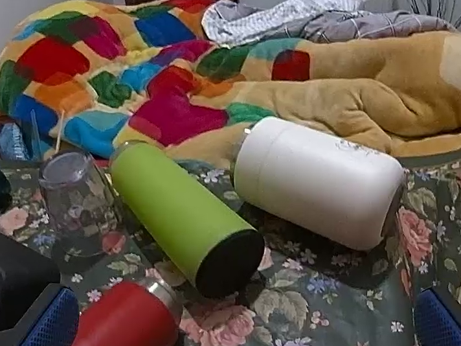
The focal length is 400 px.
Name the side of the white bottle at (318,180) where the green cup isn't, right or left. Answer: Right.
If a sheet slid horizontally across the camera's lens and covered the white bottle at (318,180) before the green cup, which side did it come in from, right or left? Answer: Right.
